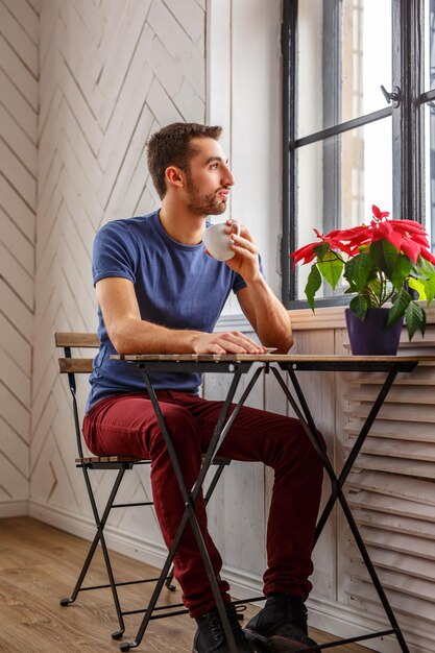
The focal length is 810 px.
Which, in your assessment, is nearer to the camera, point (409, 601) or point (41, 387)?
point (409, 601)

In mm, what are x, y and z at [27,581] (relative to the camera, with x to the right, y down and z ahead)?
(-655, 879, 2781)

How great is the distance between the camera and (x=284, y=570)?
6.58 ft

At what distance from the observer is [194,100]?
115 inches

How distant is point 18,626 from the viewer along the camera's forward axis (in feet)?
7.49

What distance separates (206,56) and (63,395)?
176 cm

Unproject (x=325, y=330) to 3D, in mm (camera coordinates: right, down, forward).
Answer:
(316, 11, 2348)

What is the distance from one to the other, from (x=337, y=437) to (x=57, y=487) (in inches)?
79.6

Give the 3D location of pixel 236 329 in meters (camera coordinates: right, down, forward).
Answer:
(0.06, 0.01, 2.67)

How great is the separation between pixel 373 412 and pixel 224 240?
0.57 m

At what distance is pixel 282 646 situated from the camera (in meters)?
1.87

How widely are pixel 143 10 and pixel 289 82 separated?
2.69 ft

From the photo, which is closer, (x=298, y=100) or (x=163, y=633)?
(x=163, y=633)

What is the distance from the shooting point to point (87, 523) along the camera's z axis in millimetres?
3553

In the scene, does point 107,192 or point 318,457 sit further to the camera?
point 107,192

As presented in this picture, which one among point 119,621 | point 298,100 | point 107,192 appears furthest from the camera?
point 107,192

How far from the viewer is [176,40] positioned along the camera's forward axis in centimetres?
304

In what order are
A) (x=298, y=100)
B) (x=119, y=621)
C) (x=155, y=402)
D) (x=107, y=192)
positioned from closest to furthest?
(x=155, y=402)
(x=119, y=621)
(x=298, y=100)
(x=107, y=192)

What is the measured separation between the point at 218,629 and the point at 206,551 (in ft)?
0.62

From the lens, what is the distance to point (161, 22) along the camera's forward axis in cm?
314

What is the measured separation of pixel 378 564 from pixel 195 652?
0.52m

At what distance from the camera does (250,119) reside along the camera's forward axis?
112 inches

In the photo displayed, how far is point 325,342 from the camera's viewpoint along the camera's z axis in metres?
2.34
